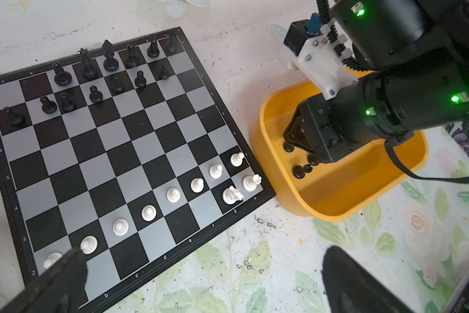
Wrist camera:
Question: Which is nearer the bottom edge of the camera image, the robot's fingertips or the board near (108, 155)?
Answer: the robot's fingertips

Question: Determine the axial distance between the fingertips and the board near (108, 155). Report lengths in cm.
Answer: about 19.0 centimeters

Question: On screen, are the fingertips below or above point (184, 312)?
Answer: above

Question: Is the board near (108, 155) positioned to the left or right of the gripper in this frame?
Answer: left

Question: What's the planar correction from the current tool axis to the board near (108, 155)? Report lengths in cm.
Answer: 11.6 centimeters to the left, 7.8 centimeters down

